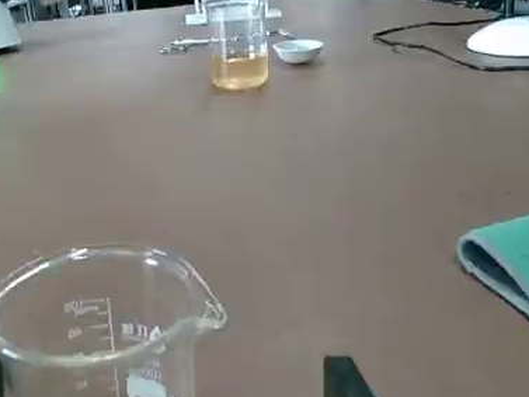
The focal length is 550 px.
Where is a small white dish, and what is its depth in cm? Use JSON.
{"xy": [300, 51], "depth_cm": 72.2}
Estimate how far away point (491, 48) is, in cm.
69.9
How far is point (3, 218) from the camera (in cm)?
37.3
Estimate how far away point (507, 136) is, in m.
0.431
